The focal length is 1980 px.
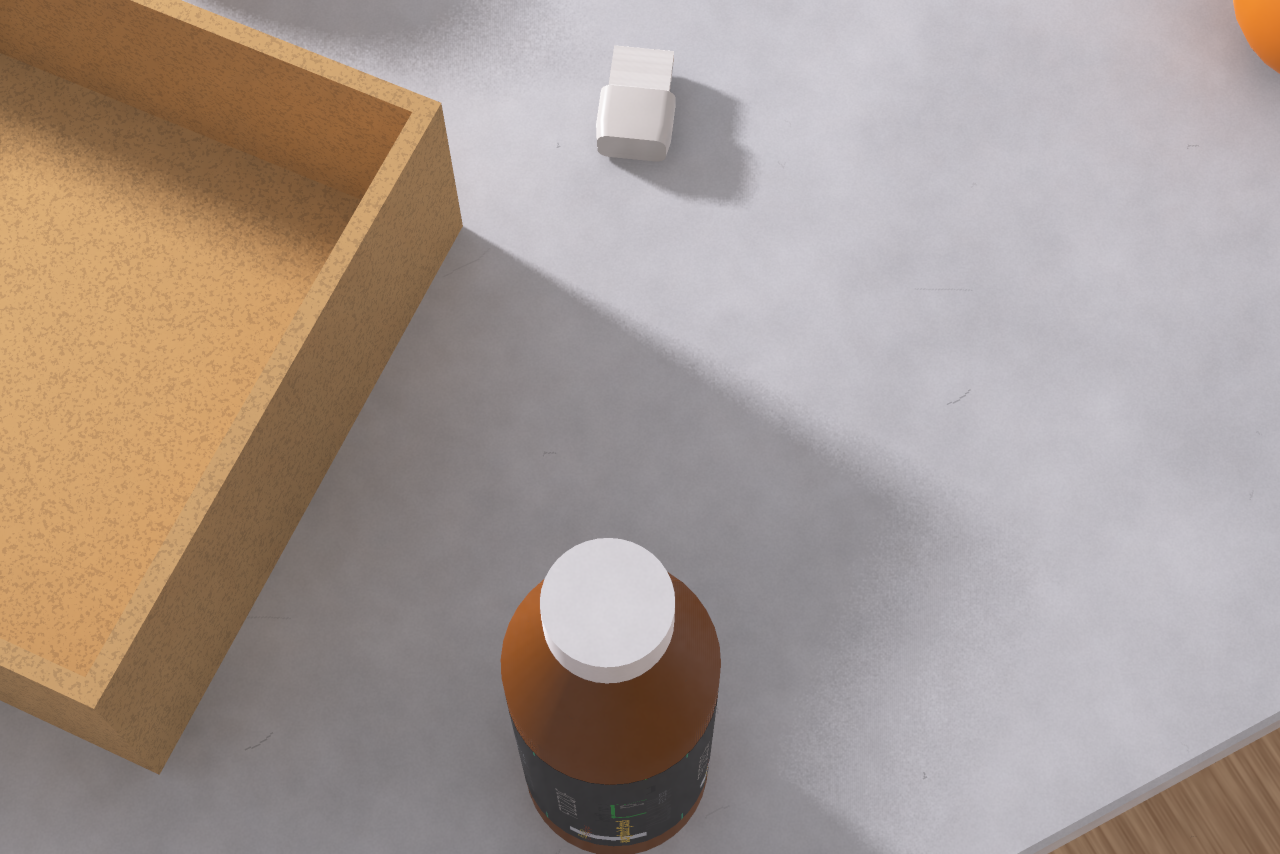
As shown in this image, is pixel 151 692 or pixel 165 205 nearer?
pixel 151 692

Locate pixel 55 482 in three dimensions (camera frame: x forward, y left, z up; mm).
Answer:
(613, 181, -17)

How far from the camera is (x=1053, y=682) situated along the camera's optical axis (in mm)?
591

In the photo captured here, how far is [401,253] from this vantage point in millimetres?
602

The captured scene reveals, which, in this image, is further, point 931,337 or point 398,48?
point 398,48

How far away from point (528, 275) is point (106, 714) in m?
0.204

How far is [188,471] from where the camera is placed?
61.4 cm

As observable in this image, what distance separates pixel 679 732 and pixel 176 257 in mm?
267

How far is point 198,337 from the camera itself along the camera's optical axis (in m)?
0.632

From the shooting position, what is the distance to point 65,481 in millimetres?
613

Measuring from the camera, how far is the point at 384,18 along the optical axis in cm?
68.3

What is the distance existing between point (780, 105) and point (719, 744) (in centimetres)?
22.0

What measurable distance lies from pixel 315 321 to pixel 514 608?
110 mm

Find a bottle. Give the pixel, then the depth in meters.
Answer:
(612, 697), 0.454 meters

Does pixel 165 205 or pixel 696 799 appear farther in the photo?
pixel 165 205

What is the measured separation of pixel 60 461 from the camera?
0.616 meters

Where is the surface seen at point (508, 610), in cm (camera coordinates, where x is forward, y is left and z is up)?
(60.0, 4.0, -5.6)

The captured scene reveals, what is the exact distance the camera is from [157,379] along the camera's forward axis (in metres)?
0.627
